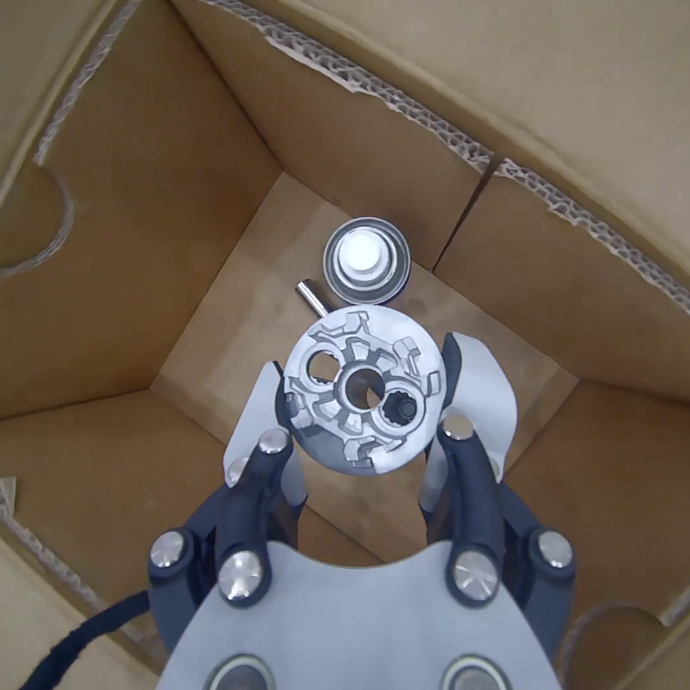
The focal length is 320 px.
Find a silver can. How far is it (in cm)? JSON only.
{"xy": [367, 253], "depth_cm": 14.1}
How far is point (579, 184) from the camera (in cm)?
8.4
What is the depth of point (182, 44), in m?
0.128
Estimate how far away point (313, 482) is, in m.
0.269
